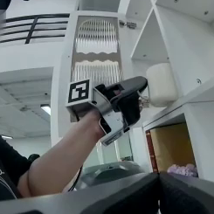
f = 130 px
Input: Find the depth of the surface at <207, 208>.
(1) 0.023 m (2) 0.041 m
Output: (2)
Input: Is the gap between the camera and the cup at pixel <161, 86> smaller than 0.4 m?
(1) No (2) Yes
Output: (2)
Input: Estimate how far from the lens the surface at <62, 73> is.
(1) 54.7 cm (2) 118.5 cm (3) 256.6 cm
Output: (1)
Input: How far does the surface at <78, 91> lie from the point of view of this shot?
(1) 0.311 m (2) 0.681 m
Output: (1)
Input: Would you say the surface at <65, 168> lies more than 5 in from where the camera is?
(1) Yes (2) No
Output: (1)
